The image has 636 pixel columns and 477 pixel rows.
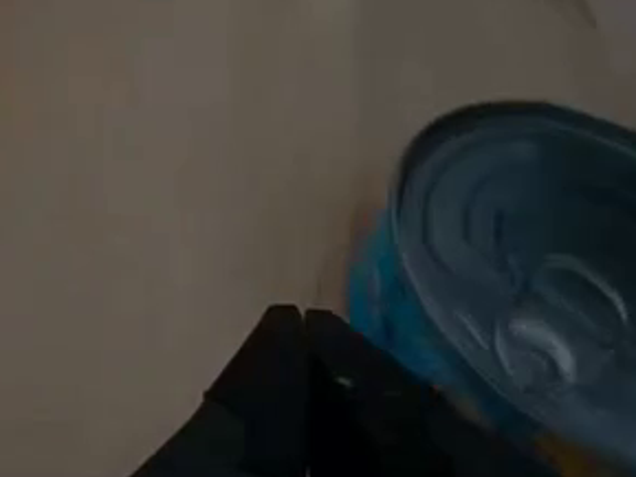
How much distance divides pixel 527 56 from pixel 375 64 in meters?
0.06

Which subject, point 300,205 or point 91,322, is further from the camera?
point 300,205

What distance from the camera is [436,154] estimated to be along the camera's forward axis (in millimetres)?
143

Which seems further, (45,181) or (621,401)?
(45,181)

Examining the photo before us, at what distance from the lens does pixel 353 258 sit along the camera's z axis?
0.548 feet

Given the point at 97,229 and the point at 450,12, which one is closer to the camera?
the point at 97,229

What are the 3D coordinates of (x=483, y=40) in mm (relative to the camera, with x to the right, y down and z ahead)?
(55, -66, 243)

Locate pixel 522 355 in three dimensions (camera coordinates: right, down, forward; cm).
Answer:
(3.3, 1.9, 12.2)

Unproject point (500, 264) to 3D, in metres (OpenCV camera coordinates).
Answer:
(0.032, 0.005, 0.132)

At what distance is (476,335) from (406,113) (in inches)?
3.98

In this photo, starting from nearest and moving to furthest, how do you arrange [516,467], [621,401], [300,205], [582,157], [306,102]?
1. [516,467]
2. [621,401]
3. [582,157]
4. [300,205]
5. [306,102]

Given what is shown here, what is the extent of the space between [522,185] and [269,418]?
0.296 ft

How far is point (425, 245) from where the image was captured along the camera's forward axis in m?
0.13

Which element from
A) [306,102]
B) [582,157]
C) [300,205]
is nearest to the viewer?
[582,157]

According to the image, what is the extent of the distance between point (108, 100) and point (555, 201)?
0.11 metres

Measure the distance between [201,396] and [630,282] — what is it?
0.08 m

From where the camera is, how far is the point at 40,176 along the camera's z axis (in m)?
0.16

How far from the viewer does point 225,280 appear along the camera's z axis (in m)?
0.15

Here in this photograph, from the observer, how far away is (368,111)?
8.04 inches

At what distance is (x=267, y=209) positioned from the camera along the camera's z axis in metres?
0.17

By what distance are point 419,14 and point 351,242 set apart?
11.1 cm

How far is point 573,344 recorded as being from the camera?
0.12 m

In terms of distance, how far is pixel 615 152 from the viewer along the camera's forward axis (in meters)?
0.15
